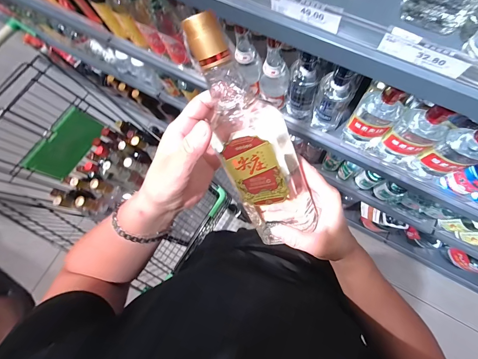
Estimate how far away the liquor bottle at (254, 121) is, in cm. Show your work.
Edges: (190, 15), (281, 243)
Actual size ≈ 26.3 cm
Size in the image = √((281 - 190)² + (243 - 15)²) = 245 px
Focal length ≈ 260 px
Distance = focal length · actual size / size in the image = 260 · 26.3 / 245 = 27.9 cm
